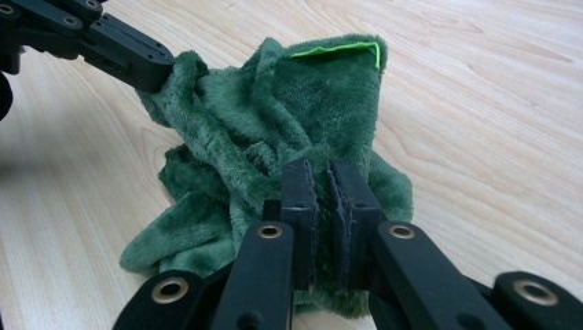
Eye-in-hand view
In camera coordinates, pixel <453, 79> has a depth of 9.4 inches.
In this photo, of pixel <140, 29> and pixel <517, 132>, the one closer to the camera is pixel <517, 132>.
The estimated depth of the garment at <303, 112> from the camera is 5.1 inches.
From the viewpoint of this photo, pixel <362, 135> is 4.1 inches away.
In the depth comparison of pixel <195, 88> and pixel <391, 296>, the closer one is pixel <391, 296>.
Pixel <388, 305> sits 2.5 inches from the camera.
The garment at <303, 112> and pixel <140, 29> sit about 12.7 inches from each other.
